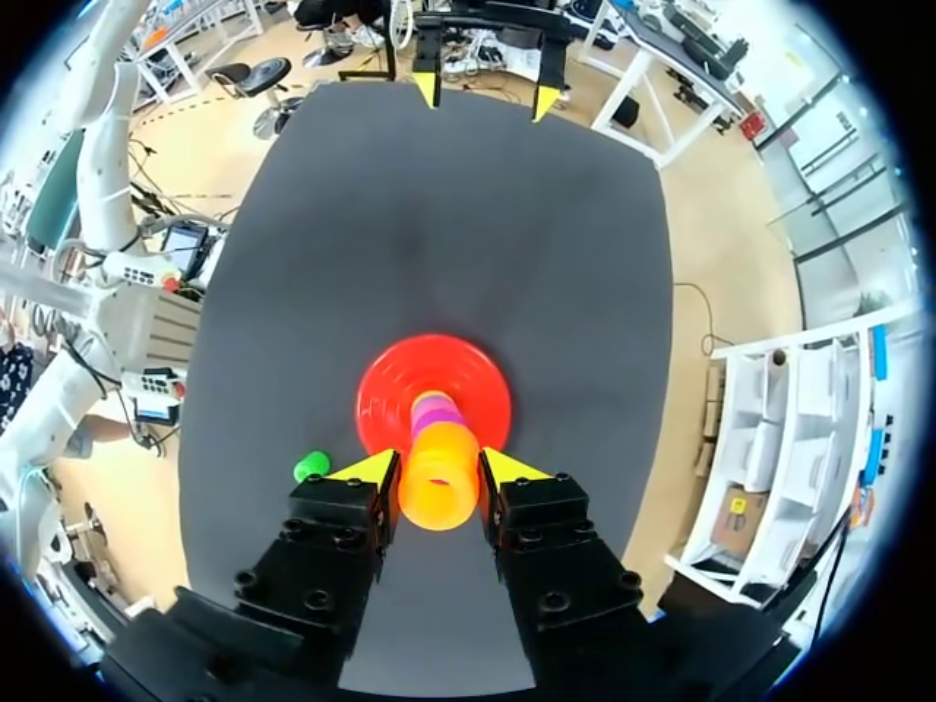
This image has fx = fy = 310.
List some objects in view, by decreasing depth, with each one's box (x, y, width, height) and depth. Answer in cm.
red plate: [355, 333, 155, 122], 32.7 cm
green plastic object: [294, 450, 37, 33], 29.6 cm

